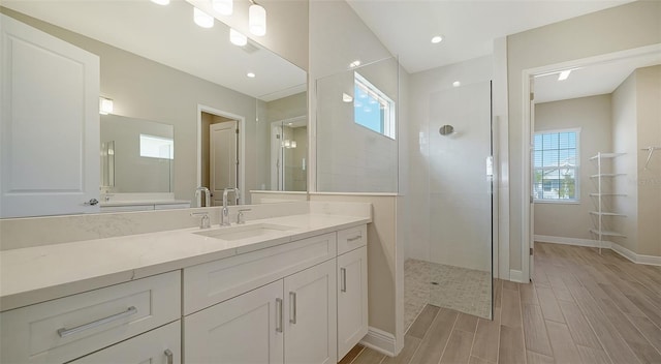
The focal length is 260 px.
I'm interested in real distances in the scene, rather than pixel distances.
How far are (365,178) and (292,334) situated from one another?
5.34 feet

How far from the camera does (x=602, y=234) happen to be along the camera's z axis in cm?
421

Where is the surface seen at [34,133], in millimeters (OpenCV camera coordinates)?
(-1030, -167, 895)

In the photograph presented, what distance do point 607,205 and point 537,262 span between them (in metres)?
2.07

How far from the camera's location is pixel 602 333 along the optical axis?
187cm

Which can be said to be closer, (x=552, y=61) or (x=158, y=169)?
(x=158, y=169)

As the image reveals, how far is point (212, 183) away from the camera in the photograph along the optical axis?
4.96 feet

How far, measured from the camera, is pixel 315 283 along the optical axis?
1.31 meters

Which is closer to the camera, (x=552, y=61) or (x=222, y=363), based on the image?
(x=222, y=363)

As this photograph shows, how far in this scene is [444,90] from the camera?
2.87 m

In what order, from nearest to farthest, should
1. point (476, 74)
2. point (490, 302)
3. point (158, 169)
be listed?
point (158, 169) → point (490, 302) → point (476, 74)

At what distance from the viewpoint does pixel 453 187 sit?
2762 mm

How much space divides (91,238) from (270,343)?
82cm

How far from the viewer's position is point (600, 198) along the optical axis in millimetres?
4348

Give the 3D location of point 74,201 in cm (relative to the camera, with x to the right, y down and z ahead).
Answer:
(-99, 7, 99)

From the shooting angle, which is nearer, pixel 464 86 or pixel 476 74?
pixel 464 86

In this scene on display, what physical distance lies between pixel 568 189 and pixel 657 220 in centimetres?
153

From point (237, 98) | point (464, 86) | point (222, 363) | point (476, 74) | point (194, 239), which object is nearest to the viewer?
point (222, 363)

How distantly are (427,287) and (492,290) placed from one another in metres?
0.71

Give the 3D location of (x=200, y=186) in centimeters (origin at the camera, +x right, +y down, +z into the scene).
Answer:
(-73, 3, 145)

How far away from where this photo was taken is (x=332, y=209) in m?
1.97

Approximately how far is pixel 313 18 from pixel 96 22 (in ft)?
5.46

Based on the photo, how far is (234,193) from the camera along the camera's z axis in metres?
1.63
